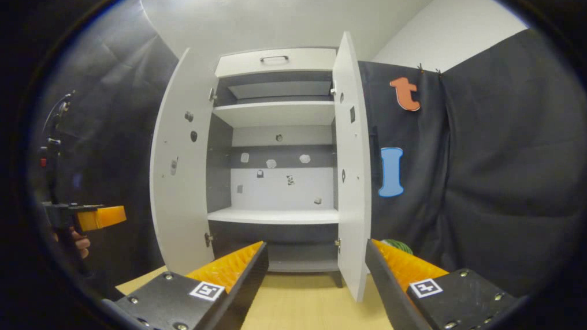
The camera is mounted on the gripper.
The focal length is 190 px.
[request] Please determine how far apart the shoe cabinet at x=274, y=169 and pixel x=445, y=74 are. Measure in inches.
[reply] 53.0 in
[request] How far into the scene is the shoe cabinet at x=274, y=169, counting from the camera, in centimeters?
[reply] 88.7 cm
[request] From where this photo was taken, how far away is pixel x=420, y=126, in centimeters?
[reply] 88.4 cm
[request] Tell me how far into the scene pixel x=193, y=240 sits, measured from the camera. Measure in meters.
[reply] 0.480 m
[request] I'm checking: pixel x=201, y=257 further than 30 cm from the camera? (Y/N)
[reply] Y
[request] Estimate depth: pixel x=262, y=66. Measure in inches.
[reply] 25.0 in
